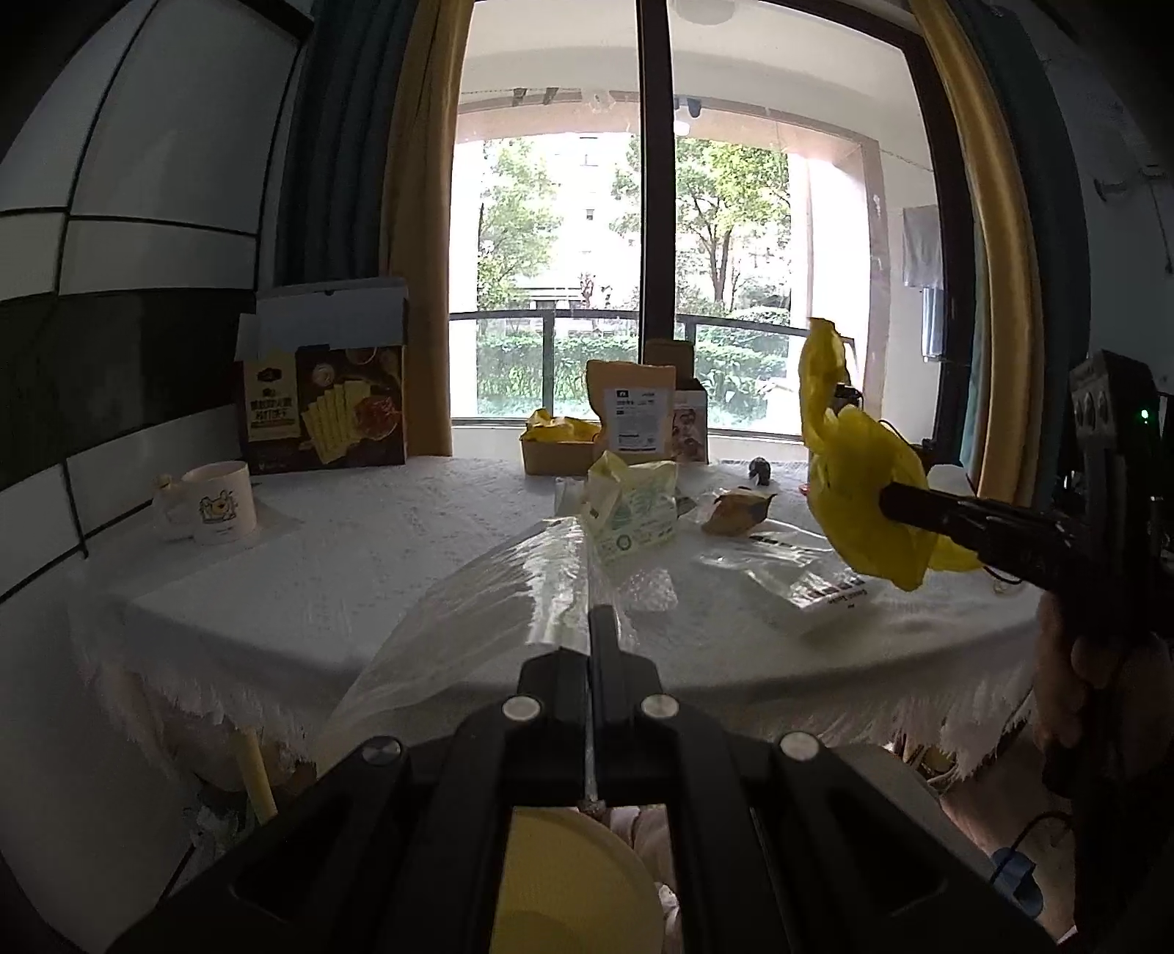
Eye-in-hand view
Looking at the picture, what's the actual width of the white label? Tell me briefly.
Roughly 8.7 centimeters.
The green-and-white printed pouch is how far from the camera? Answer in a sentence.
I'd estimate 43.0 centimeters.
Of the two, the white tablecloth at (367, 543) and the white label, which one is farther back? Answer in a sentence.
The white label is the more distant one.
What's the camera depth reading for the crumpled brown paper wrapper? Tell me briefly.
Close to 47.2 centimeters.
